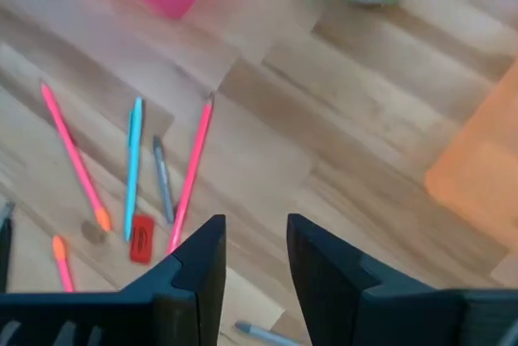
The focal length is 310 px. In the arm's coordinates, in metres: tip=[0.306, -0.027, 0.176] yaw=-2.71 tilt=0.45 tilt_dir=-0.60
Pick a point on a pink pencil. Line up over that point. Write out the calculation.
Pink pencil: at (102, 214)
Spot straight below the gripper: (290, 198)
Offset right in the image ≈ -0.191 m
Offset up in the image ≈ -0.021 m
Image right, in the arm's axes = (cos(yaw), sin(yaw)) = (cos(-2.71), sin(-2.71)) = (-0.908, -0.418)
Image up, in the arm's axes = (-sin(yaw), cos(yaw)) = (0.418, -0.908)
Move = offset right · image right + offset up · image up = -0.191 · (-0.908, -0.418) + (-0.021) · (0.418, -0.908) = (0.165, 0.099) m
Goal = tip + move = (0.306, -0.027) + (0.165, 0.099) = (0.471, 0.072) m
Distance to move = √(0.165² + 0.099²) = 0.192 m
Lined up to begin with (within 0.02 m)? 0.192 ≥ 0.02, so no
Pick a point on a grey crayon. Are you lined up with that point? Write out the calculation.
Grey crayon: at (8, 210)
Spot straight below the gripper: (290, 198)
Offset right in the image ≈ -0.314 m
Offset up in the image ≈ -0.019 m
Image right, in the arm's axes = (cos(yaw), sin(yaw)) = (cos(-2.71), sin(-2.71)) = (-0.908, -0.418)
Image up, in the arm's axes = (-sin(yaw), cos(yaw)) = (0.418, -0.908)
Move = offset right · image right + offset up · image up = -0.314 · (-0.908, -0.418) + (-0.019) · (0.418, -0.908) = (0.277, 0.149) m
Goal = tip + move = (0.306, -0.027) + (0.277, 0.149) = (0.583, 0.122) m
Distance to move = √(0.277² + 0.149²) = 0.315 m
Lined up (within 0.02 m)? 0.315 ≥ 0.02, so no
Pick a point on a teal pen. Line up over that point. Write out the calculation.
Teal pen: at (135, 116)
Spot straight below the gripper: (290, 198)
Offset right in the image ≈ -0.154 m
Offset up in the image ≈ 0.080 m
Image right, in the arm's axes = (cos(yaw), sin(yaw)) = (cos(-2.71), sin(-2.71)) = (-0.908, -0.418)
Image up, in the arm's axes = (-sin(yaw), cos(yaw)) = (0.418, -0.908)
Move = offset right · image right + offset up · image up = -0.154 · (-0.908, -0.418) + 0.080 · (0.418, -0.908) = (0.173, -0.008) m
Goal = tip + move = (0.306, -0.027) + (0.173, -0.008) = (0.479, -0.035) m
Distance to move = √(0.173² + (-0.008)²) = 0.173 m
Lined up to begin with (within 0.02 m)? 0.173 ≥ 0.02, so no
